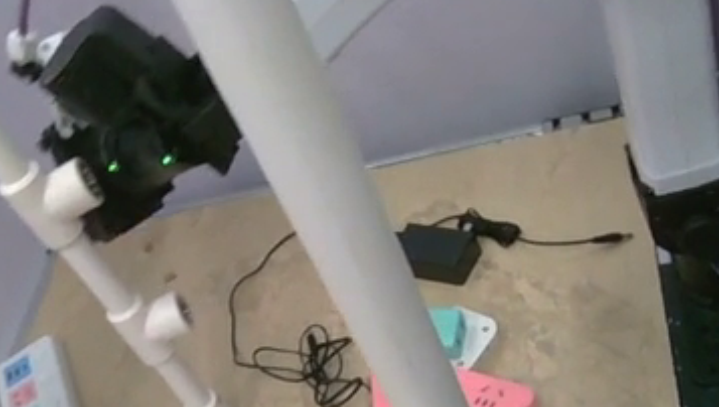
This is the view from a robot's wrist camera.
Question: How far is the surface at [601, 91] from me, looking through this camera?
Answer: Approximately 98 centimetres.

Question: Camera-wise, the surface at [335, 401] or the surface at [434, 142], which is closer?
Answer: The surface at [335, 401].

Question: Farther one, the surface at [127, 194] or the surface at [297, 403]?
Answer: The surface at [297, 403].

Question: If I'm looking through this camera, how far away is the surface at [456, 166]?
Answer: Approximately 96 centimetres.

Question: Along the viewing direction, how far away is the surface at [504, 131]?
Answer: Approximately 101 centimetres.

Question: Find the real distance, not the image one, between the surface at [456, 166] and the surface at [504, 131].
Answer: Approximately 9 centimetres.

